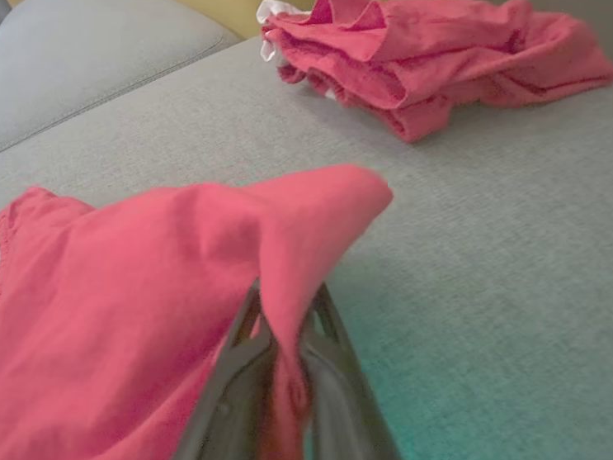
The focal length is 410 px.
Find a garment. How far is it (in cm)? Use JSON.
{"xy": [408, 58], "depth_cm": 19.1}
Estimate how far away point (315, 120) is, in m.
0.26
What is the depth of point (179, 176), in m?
0.25
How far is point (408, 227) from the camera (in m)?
0.18
